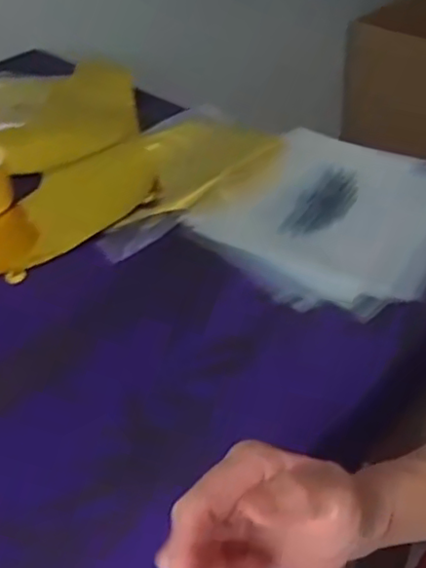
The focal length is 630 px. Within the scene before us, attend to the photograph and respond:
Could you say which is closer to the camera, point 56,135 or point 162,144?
point 162,144

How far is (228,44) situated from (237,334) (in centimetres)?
114.9

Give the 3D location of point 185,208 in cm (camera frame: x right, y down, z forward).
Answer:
(-2.8, -7.8, 66.0)

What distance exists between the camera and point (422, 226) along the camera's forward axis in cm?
63.4

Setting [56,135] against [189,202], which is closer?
[189,202]

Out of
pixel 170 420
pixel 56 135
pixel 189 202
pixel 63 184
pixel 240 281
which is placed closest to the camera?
pixel 170 420

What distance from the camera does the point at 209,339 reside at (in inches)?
22.19

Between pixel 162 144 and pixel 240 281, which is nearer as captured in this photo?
pixel 240 281

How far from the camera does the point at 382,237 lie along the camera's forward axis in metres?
0.628

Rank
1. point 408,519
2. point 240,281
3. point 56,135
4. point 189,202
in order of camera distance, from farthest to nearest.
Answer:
1. point 56,135
2. point 189,202
3. point 240,281
4. point 408,519

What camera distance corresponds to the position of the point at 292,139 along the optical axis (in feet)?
2.397

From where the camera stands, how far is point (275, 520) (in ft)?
0.886

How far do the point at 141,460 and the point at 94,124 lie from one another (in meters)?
0.516

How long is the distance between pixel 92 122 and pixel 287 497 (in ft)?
2.270

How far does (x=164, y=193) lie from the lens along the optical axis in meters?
0.680

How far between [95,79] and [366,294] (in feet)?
1.627

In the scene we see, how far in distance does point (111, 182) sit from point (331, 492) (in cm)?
53.1

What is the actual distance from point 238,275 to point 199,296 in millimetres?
43

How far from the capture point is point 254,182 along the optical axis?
27.48 inches

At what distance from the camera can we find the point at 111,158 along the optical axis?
756 millimetres

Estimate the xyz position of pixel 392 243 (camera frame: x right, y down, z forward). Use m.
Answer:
(0.176, -0.039, 0.621)

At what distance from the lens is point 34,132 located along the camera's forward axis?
863mm

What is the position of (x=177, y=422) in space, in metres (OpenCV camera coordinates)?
(-0.030, 0.118, 0.536)
